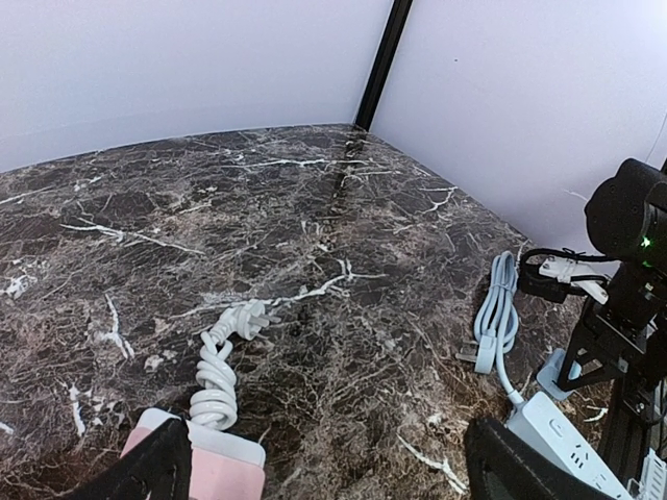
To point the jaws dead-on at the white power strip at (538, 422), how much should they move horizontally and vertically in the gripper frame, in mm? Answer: It's 179 millimeters right and 145 millimeters down.
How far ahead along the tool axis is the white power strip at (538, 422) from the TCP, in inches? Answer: Roughly 4.0 inches ahead of the tips.
